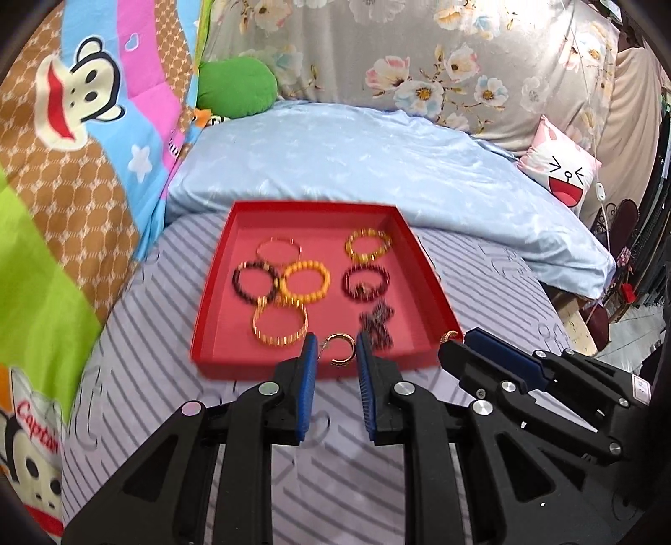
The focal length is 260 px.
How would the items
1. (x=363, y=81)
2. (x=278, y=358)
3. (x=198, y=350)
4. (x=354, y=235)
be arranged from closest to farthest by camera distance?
1. (x=198, y=350)
2. (x=278, y=358)
3. (x=354, y=235)
4. (x=363, y=81)

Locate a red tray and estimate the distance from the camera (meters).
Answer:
[252, 369], 0.189 meters

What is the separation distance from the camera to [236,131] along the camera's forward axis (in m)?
0.612

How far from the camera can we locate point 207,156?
47.1 centimetres

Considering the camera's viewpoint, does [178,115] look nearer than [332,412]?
No

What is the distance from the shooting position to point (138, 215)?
298mm

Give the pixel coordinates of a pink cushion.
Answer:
(564, 168)

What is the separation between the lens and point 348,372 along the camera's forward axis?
21.7 cm

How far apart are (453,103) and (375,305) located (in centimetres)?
110.2

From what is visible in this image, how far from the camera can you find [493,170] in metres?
0.730

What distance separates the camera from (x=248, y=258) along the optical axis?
325mm

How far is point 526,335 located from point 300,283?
319 mm

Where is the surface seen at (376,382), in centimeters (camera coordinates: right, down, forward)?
(1.5, 3.9, 8.4)

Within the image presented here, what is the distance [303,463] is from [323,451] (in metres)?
0.019

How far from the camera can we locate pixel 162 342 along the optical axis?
222mm

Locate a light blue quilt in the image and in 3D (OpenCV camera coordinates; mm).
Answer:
(378,168), at (90, -220, 510)

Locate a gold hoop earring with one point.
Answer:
(338, 350)

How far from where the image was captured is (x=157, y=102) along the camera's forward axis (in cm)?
32.0

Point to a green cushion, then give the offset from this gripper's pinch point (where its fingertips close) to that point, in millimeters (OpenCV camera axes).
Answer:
[235, 86], offset (-352, -690, 555)

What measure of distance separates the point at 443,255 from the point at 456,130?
38.45 inches

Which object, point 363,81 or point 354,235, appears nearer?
point 354,235

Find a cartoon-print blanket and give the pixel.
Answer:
[63, 189]

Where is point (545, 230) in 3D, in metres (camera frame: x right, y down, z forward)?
(0.509, -0.102, 0.466)
